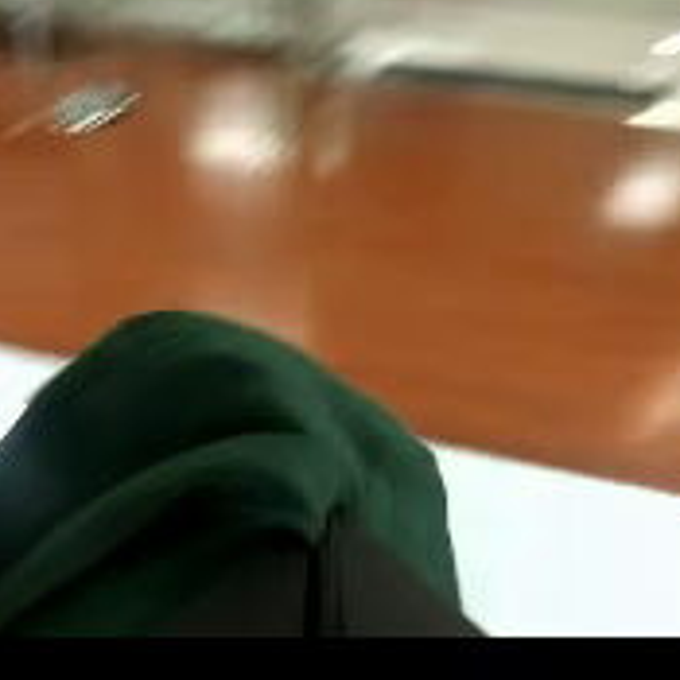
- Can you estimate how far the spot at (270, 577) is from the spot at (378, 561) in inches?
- 0.9 inches
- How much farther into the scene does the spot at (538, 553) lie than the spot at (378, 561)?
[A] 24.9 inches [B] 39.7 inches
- A
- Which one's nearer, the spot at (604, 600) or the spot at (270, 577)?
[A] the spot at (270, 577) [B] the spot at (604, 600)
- A
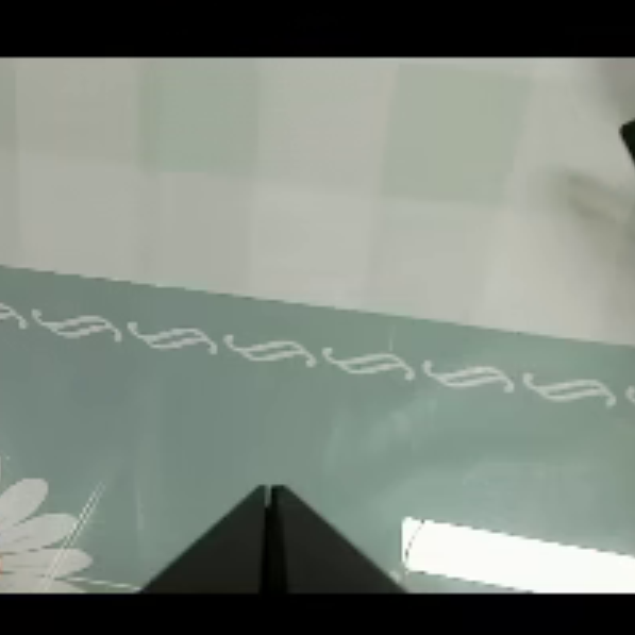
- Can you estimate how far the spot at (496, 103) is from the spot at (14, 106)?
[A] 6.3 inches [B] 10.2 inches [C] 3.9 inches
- A
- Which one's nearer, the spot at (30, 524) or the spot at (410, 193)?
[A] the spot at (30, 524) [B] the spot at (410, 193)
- B
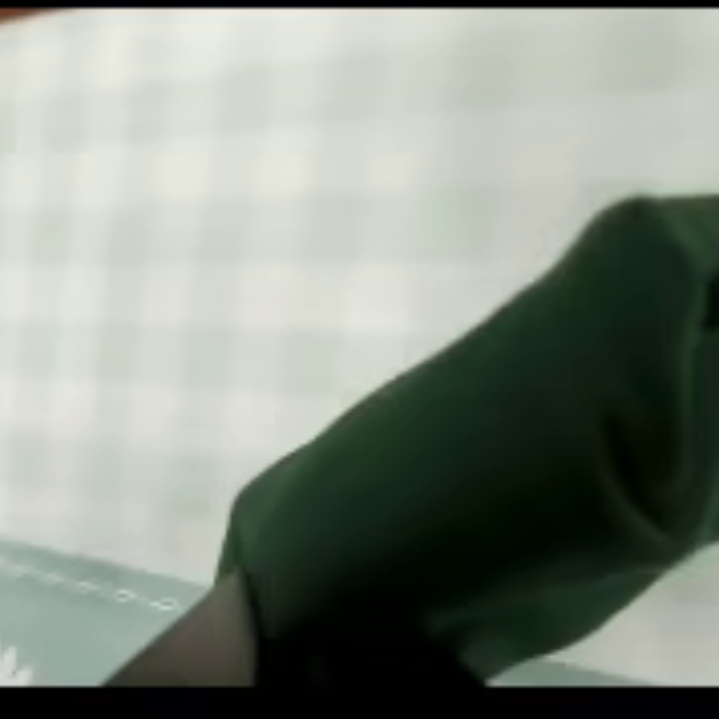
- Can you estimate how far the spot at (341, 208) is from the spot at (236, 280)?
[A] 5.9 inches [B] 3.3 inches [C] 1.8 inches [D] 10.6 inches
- B
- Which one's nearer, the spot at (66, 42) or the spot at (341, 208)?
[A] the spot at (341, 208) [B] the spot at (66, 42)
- A
